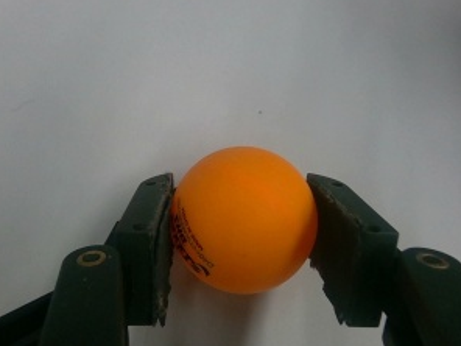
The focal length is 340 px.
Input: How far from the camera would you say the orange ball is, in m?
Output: Approximately 0.070 m.
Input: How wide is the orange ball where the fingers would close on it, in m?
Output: Just about 0.034 m.
